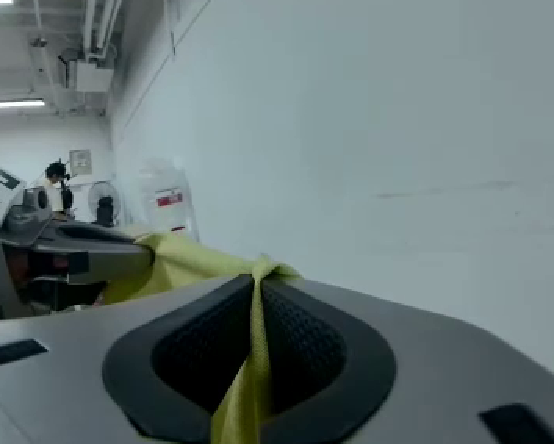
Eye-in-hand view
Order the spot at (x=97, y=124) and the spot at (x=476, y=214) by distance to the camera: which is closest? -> The spot at (x=476, y=214)
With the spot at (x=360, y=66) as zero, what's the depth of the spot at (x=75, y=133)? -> 315.0 cm
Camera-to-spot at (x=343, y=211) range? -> 70.7 cm
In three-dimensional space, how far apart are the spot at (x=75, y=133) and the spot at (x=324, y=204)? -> 539.1 cm
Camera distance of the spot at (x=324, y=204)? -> 74.9 cm
